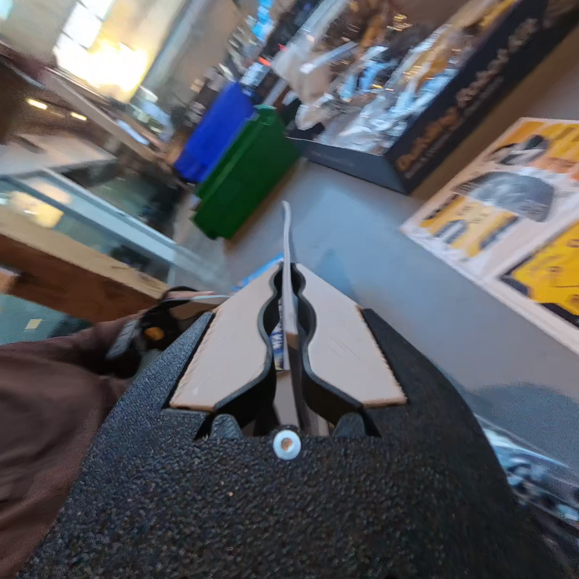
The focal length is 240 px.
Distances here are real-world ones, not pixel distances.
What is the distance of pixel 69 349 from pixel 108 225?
4.685 m

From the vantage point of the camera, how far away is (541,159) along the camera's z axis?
7.09 inches

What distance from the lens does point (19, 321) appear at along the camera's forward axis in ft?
6.463

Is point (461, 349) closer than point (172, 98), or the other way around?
point (461, 349)

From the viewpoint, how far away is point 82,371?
1.216 ft

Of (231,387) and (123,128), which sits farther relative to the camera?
(123,128)

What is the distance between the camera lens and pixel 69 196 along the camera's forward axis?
3963 mm

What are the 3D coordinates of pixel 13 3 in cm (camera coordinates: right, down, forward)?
(-317.4, -328.9, 279.6)

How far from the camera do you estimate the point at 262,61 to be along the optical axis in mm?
789

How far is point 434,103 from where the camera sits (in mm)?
210

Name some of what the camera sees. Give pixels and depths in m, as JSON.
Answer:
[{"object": "yellow-and-white box", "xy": [501, 203], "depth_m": 0.186}, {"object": "brown sleeve", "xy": [47, 407], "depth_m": 0.301}, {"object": "grey tabletop", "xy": [391, 297], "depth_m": 0.213}]

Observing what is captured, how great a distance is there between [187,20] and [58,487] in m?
6.644

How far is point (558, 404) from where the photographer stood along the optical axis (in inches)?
4.76

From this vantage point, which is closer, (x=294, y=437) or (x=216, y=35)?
(x=294, y=437)

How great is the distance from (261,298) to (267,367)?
0.036 metres

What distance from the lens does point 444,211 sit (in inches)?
8.54

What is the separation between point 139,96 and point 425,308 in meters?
6.508

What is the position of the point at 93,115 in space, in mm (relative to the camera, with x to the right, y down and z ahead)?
(-3215, -2858, 3993)
